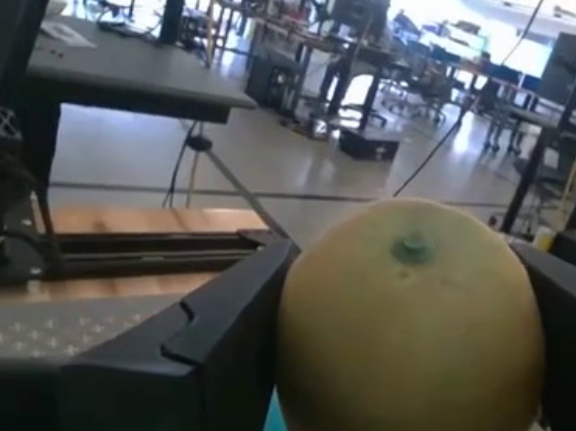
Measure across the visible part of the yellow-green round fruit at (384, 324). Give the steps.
Real span ≈ 4.4 cm
Edge pixels: (279, 324), (540, 324)
Apparent span = 540 - 279 = 261 px
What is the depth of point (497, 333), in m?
0.08
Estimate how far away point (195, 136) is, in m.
1.24
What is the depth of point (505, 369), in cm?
7.8
